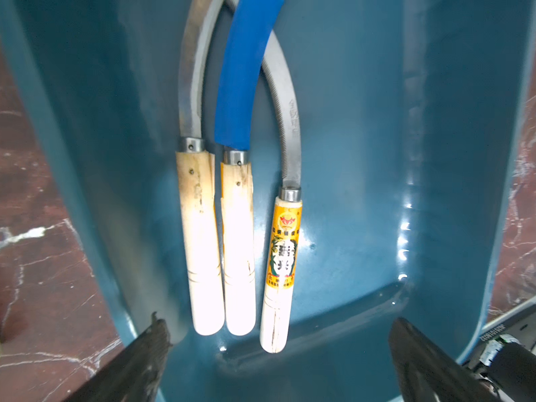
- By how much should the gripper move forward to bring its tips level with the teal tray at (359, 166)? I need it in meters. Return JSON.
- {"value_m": 0.13}
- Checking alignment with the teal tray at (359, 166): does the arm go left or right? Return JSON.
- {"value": "right"}
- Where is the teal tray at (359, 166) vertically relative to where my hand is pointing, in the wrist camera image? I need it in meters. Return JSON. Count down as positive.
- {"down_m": -0.02}
